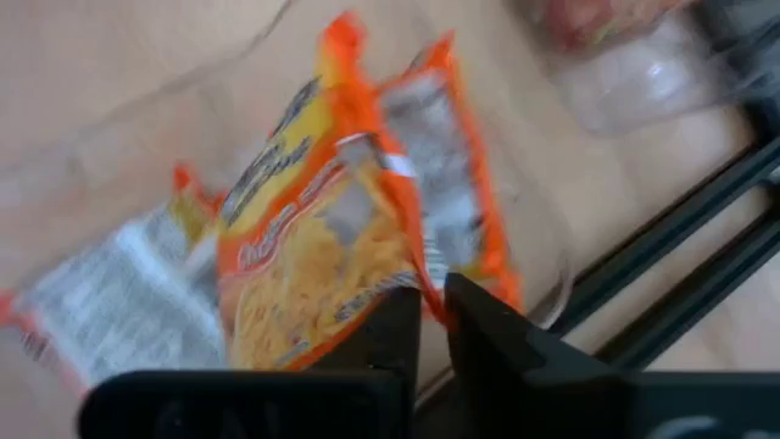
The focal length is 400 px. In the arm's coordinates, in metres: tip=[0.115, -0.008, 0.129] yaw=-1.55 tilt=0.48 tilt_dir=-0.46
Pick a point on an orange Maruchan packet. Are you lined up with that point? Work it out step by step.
Orange Maruchan packet: at (429, 120)
Spot straight below the gripper: (355, 264)
Offset right in the picture ≈ 0.009 m
Offset up in the picture ≈ 0.057 m
Picture right, in the arm's axes = (cos(yaw), sin(yaw)) = (cos(-1.55), sin(-1.55)) = (0.021, -1.000)
Picture up, in the arm's axes = (-sin(yaw), cos(yaw)) = (1.000, 0.021)
Move = offset right × picture right + offset up × picture up = 0.009 × (0.021, -1.000) + 0.057 × (1.000, 0.021) = (0.057, -0.008) m
Goal = tip + move = (0.115, -0.008) + (0.057, -0.008) = (0.172, -0.016) m
Length of the move = √(0.057² + (-0.008)²) = 0.058 m
Lined up (within 0.02 m)? 0.058 ≥ 0.02, so no
